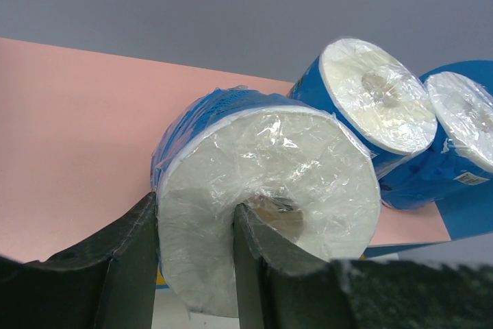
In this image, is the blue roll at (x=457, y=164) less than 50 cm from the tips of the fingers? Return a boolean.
true

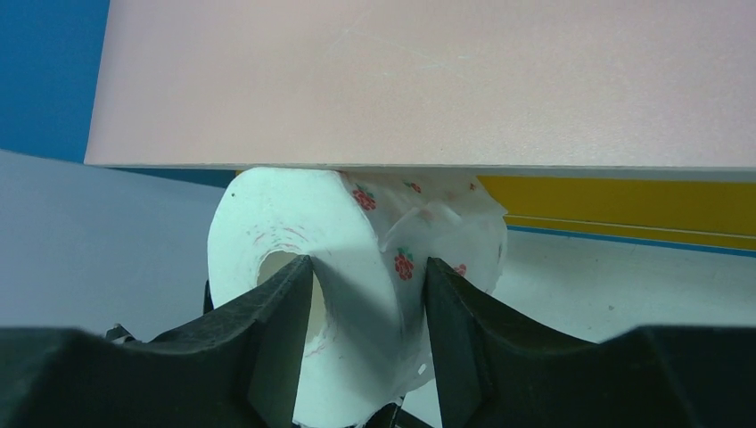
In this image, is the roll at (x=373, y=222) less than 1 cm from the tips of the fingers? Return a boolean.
false

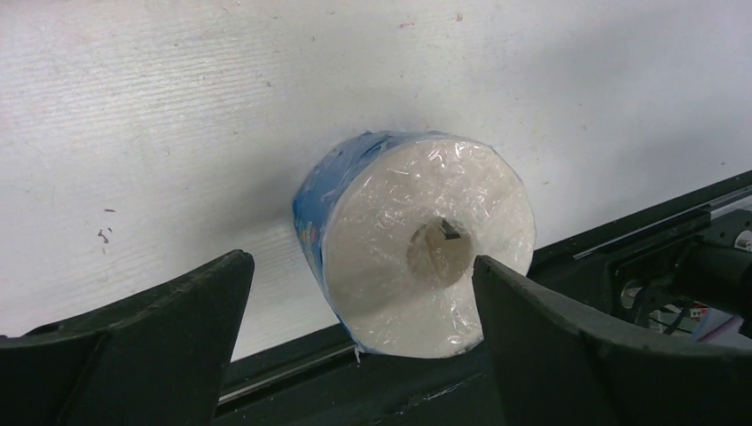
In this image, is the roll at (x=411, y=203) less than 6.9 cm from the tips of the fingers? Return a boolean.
true

